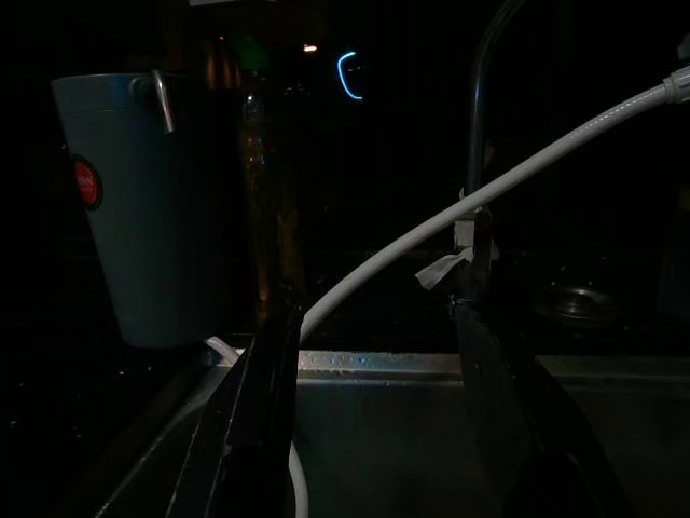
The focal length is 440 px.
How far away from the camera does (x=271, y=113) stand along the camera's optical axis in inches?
16.01

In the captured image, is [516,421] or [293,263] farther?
[293,263]

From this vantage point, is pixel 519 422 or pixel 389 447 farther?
pixel 389 447

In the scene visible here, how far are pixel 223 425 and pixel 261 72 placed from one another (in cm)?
38.6

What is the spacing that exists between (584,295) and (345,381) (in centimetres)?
27.0

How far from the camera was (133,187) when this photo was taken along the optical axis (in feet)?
1.228

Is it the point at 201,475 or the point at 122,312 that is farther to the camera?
the point at 122,312

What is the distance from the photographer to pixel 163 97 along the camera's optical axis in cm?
34.7

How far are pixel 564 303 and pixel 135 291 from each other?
42.3cm

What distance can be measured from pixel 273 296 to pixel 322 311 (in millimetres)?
115

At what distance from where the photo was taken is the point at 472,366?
9.5 cm

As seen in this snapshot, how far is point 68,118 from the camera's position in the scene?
14.18 inches

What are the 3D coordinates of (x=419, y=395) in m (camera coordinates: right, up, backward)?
(0.063, -0.123, -0.383)

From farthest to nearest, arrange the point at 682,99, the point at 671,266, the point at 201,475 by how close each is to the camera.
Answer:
1. the point at 671,266
2. the point at 682,99
3. the point at 201,475

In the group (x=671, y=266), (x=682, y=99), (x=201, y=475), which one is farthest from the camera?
(x=671, y=266)

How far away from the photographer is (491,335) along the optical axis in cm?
8.7

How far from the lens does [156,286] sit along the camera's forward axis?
1.313ft

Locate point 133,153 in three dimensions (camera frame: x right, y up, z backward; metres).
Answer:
(-0.183, 0.087, -0.367)

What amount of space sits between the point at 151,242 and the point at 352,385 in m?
0.222

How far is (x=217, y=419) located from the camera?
7.0 cm

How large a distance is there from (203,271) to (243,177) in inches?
3.92

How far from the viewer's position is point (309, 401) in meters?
0.383

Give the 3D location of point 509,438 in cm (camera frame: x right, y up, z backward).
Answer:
(2.7, -3.1, -7.4)
